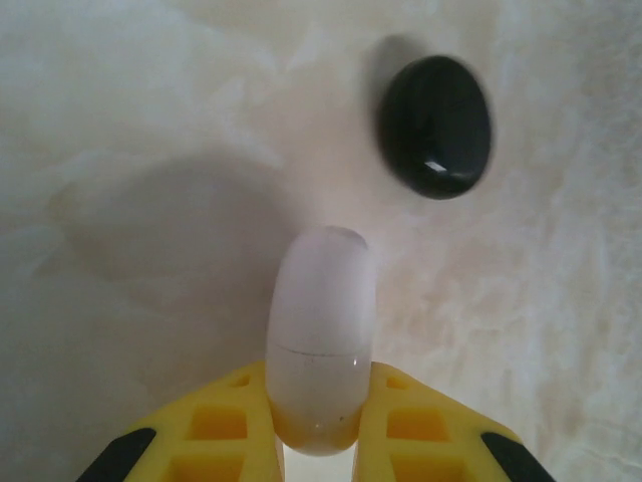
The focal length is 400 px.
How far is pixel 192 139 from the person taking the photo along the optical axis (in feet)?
0.319

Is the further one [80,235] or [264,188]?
[264,188]

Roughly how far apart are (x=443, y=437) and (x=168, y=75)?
0.316 ft

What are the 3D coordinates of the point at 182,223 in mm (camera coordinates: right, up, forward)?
(-32, 5, 96)

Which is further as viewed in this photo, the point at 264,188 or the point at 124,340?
the point at 264,188

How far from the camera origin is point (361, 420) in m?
0.066

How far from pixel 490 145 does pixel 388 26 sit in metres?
0.056

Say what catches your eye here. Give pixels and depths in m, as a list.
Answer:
- white charging case (321, 321): 0.069 m

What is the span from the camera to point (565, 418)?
22.5 cm

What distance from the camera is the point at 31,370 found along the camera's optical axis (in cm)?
7.7

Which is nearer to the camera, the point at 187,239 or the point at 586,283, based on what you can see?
the point at 187,239

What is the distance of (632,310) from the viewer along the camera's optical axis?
300mm

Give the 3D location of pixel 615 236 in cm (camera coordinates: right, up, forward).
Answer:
(21.6, 0.6, 27.9)

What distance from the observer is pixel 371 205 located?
134mm

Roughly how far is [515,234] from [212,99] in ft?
0.519

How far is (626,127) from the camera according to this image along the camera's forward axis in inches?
11.71

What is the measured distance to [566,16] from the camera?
0.764 feet

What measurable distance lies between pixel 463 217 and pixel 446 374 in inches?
2.55
